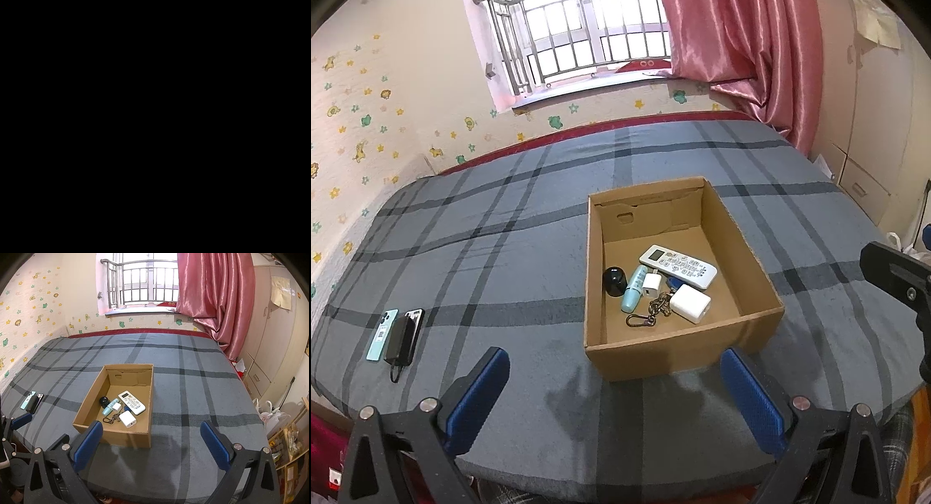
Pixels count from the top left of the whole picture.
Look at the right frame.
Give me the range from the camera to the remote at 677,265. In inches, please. It's about 16.5 in away.
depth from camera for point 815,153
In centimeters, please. Close to 119.6 cm.
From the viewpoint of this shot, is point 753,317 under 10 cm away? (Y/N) N.
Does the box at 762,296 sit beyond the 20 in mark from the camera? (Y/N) N.
